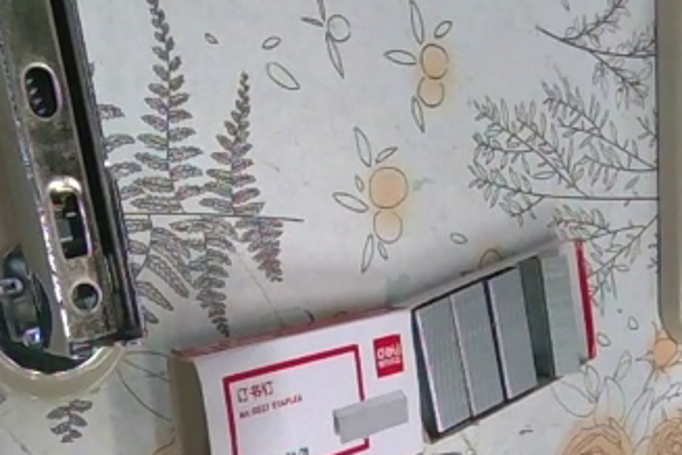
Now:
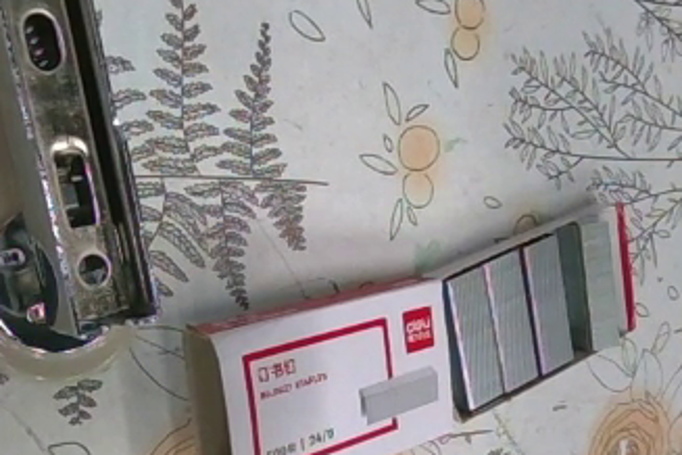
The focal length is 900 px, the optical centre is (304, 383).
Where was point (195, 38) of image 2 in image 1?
[179, 87]
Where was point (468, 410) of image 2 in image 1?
[437, 432]
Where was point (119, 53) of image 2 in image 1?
[110, 101]
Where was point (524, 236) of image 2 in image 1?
[488, 270]
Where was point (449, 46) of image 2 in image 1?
[416, 95]
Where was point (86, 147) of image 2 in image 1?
[80, 186]
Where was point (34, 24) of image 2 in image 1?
[34, 76]
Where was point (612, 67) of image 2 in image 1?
[569, 113]
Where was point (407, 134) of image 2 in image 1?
[377, 175]
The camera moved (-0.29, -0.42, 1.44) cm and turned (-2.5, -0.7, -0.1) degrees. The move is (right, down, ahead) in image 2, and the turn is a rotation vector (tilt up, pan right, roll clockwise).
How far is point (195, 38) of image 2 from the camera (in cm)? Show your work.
Same point in image 1: (179, 87)
Lens distortion: small
Without the rotation = (179, 87) rotated by (2.5, 0.7, 0.1) degrees = (189, 43)
Disparity in x = 189 - 195 = -6 px, too small to triangulate
Depth by eye ≈ 18.4 cm
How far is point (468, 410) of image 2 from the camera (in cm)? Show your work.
Same point in image 1: (437, 432)
Lens distortion: small
Without the rotation = (437, 432) rotated by (2.5, 0.7, 0.1) degrees = (448, 393)
Disparity in x = 448 - 468 = -20 px
Pixels from centre = 448 - 304 = 144 px
Depth = (focal length × move right - pixels from centre × move ahead) / disparity = (900 × (-0.29) - 144 × 1.44) / (-20) = (-261 - 207.36) / (-20) = -468.36 / (-20) = 23.4 cm
